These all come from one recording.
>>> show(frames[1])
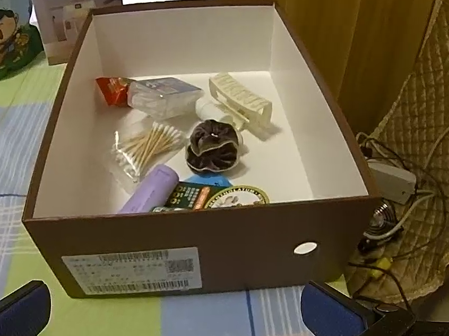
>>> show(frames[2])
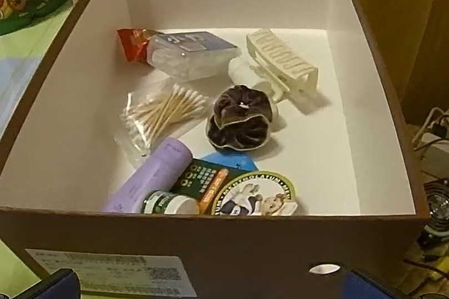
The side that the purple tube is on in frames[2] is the left.
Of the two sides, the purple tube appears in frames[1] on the left.
